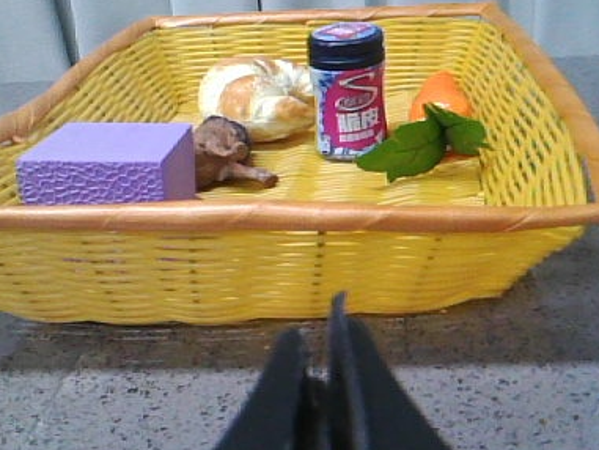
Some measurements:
Give me the range from the camera to the dark-lidded jar seen at (346, 90). In inches, please. 18.2
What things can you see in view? I can see a yellow basket on a speckled surface, holding a purple block, a bread roll, a brown drumstick-like item, a dark-lidded jar and an orange item with green leaves.
What's the z-distance of the yellow basket seen at (238, 254) from the camera, in inches? 10.8
Distance from camera: which is greater, the bread roll seen at (260, 98) or the purple block seen at (106, 161)? bread roll
Compute the depth of the spot at pixel (107, 162) in camera coordinates. In inches, please. 12.3
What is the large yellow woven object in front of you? A basket
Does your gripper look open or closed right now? It looks closed, or nearly so
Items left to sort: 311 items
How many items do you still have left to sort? 311 items
